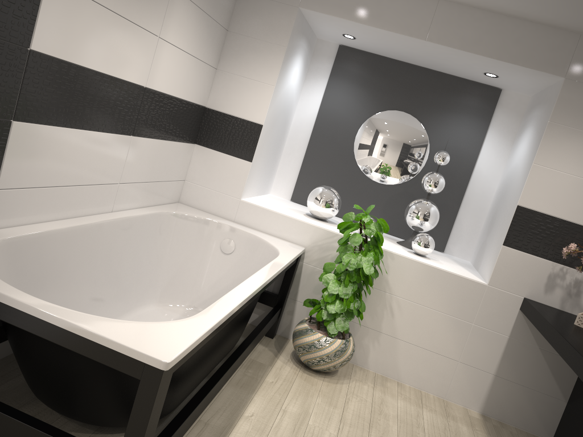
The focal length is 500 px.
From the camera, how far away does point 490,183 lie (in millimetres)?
4086

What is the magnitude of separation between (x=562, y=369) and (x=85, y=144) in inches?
125

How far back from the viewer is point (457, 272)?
344cm

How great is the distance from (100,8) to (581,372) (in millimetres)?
2644

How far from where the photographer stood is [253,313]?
145 inches

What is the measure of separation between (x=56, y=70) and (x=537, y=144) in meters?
2.83

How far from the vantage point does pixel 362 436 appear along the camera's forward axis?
267cm

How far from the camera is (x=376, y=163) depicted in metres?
4.20

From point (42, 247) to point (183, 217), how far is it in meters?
1.28

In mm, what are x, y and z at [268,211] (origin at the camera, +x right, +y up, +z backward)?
(-165, -72, -3609)

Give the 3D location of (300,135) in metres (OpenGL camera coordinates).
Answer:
(0.08, 0.58, -4.38)

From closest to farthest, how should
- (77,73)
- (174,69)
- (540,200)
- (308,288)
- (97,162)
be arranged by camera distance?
(77,73)
(97,162)
(174,69)
(540,200)
(308,288)

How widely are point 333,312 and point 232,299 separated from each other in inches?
46.9

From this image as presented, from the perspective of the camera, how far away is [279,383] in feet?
9.68

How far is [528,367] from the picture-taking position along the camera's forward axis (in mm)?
3311

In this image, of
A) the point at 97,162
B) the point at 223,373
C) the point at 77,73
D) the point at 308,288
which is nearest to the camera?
the point at 77,73

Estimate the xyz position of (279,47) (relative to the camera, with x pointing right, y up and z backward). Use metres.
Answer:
(-0.09, 1.08, -3.52)

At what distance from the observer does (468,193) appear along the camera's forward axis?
413 cm

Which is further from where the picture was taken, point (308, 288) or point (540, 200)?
point (308, 288)

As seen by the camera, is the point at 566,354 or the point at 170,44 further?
the point at 170,44

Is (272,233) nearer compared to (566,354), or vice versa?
(566,354)

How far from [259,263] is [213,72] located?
1.39 metres

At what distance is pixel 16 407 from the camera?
81.5 inches
